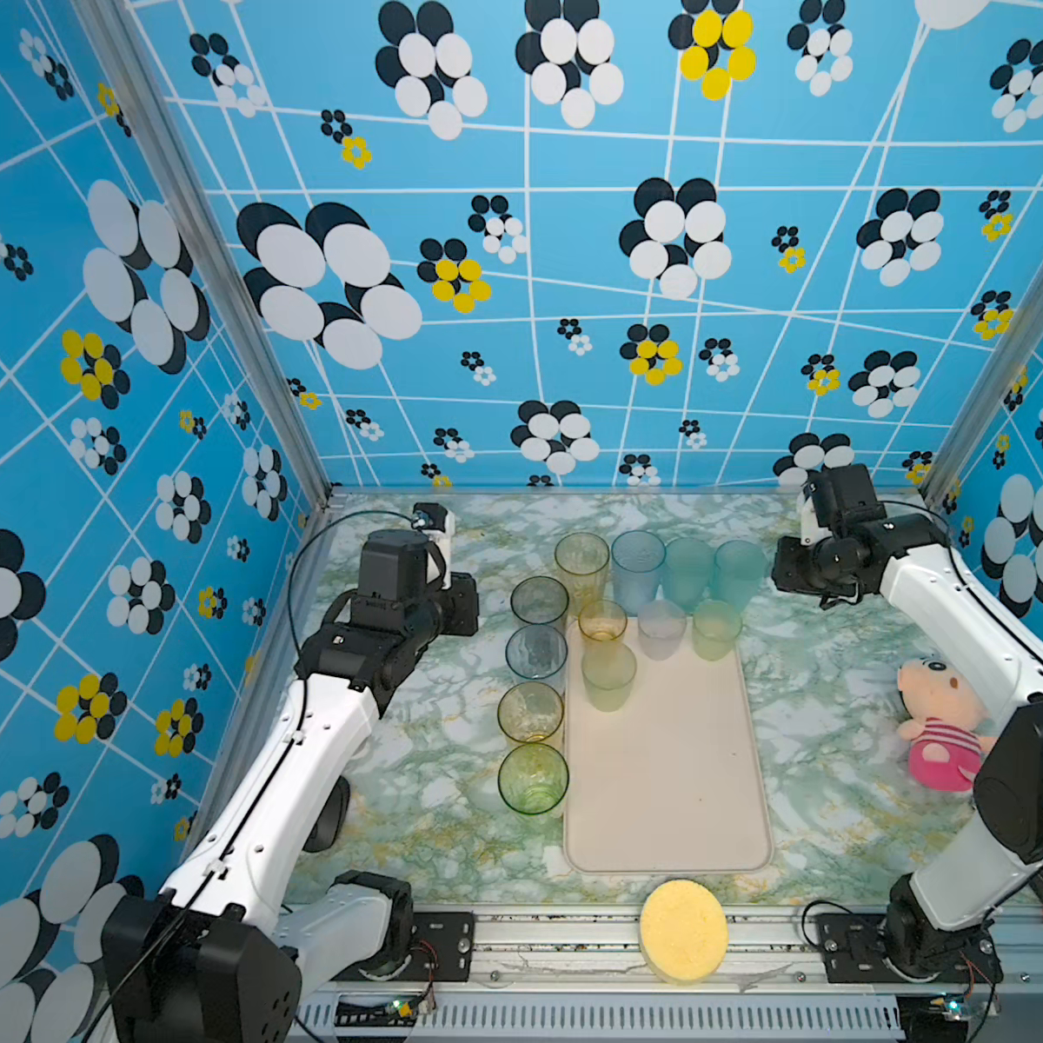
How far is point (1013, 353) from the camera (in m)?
0.99
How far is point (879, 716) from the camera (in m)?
0.94
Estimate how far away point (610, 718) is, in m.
0.95
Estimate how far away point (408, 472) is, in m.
1.24
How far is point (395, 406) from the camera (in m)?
1.12
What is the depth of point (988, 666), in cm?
50.7
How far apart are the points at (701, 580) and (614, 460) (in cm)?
33.9
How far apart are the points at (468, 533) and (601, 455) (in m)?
0.29
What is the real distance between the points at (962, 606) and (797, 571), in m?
0.26
